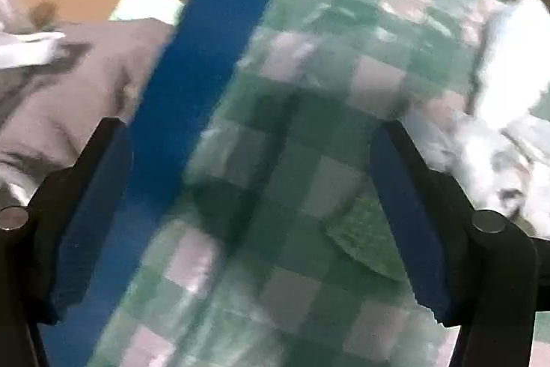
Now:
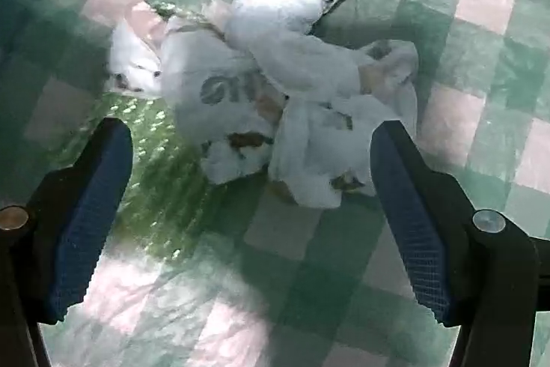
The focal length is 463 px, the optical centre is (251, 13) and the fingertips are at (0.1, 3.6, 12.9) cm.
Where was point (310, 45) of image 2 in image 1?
[540, 125]
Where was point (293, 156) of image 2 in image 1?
[534, 202]
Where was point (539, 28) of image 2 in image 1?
out of view
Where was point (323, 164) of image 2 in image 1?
[549, 205]
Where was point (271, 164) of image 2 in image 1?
[522, 209]
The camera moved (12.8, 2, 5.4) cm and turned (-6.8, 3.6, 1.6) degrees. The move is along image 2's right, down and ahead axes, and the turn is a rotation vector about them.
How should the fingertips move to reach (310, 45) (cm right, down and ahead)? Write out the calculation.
Same point in image 1: (540, 125)
Lens distortion: too large to triangulate
Estimated depth ≈ 17.7 cm
Right of the camera = (x - centre x) * depth / focal length = (310 - 251) * 17.7 / 463 = 2.3 cm
Down from the camera = (y - centre y) * depth / focal length = (45 - 13) * 17.7 / 463 = 1.2 cm
From the fingertips = (right, down, depth) - fingertips = (2.3, 1.2, 17.7) - (0.1, 3.6, 12.9) = (2.2, -2.4, 4.8) cm
If I closed now, would that point be between the fingertips? no
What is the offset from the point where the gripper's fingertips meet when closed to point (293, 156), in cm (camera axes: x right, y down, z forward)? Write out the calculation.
Same point in image 1: (534, 202)
Lens distortion: too large to triangulate
Estimated depth ≈ 16.7 cm
Right of the camera ≈ 1.6 cm
Down from the camera ≈ 5.3 cm
From the fingertips = (right, down, depth) - fingertips = (1.6, 5.3, 16.7) - (0.1, 3.6, 12.9) = (1.5, 1.7, 3.8) cm
If I closed now, would that point be between the fingertips? no
